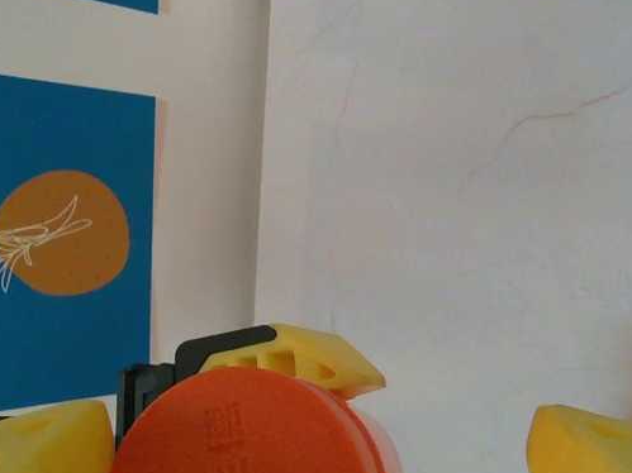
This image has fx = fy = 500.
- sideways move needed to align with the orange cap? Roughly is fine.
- 1 cm to the left
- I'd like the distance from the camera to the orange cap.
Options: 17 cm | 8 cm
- 8 cm
